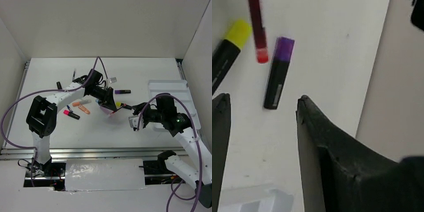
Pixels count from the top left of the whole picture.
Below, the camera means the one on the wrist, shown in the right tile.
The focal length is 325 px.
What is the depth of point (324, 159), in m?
0.077
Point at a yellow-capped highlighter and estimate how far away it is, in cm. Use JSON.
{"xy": [220, 61], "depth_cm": 37.5}
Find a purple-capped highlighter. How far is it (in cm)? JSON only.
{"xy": [278, 72], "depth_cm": 45.9}
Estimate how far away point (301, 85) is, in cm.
52.5
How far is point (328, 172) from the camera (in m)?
0.067
